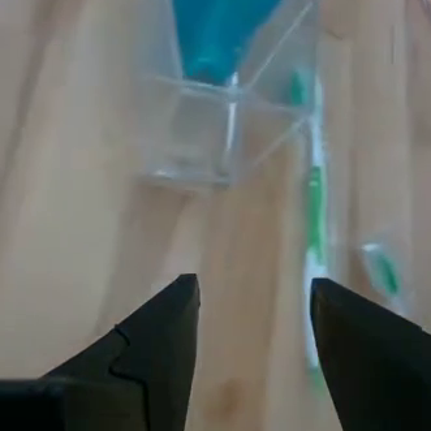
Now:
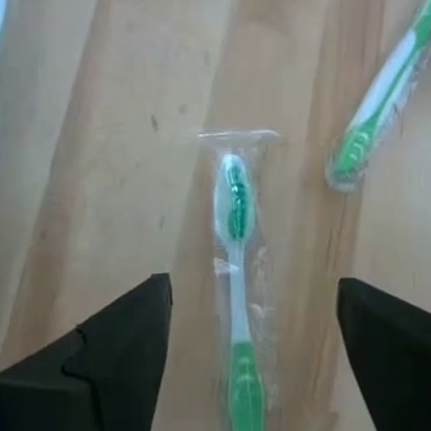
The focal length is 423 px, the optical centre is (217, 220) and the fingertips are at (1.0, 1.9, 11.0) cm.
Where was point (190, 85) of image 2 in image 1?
[397, 189]
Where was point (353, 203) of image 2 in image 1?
out of view
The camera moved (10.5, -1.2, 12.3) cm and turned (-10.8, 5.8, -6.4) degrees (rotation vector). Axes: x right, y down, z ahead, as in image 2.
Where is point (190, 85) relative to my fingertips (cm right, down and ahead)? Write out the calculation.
In image 1: (397, 189)
Lens distortion: small
Without the rotation = (397, 189) rotated by (10.8, -5.8, 6.4) degrees = (359, 128)
Shift in x = 359 - 190 = 169 px
Pixels from centre = 359 - 217 = 142 px
Depth = (focal length * move right - pixels from centre * move ahead) / shift = (423 * 10.5 - 142 * 12.3) / 169 = (4441.5 - 1746.6) / 169 = 2694.9 / 169 = 15.9 cm
Right of the camera = (x - centre x) * depth / focal length = (190 - 217) * 15.9 / 423 = -1.0 cm
Down from the camera = (y - centre y) * depth / focal length = (85 - 220) * 15.9 / 423 = -5.1 cm
From the fingertips = (right, down, depth) - fingertips = (-1.0, -5.1, 15.9) - (1.0, 1.9, 11.0) = (-2.0, -7.0, 4.9) cm
Between the fingers? no
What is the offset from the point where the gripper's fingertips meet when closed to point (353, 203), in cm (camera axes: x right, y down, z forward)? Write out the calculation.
In image 1: out of view, so can't triangulate
Depth by eye: about 18.9 cm
Right of the camera = (x - centre x) * depth / focal length = (353 - 217) * 18.9 / 423 = 6.1 cm
Down from the camera = (y - centre y) * depth / focal length = (203 - 220) * 18.9 / 423 = -0.8 cm
From the fingertips = (right, down, depth) - fingertips = (6.1, -0.8, 18.9) - (1.0, 1.9, 11.0) = (5.1, -2.7, 7.9) cm
Between the fingers? no
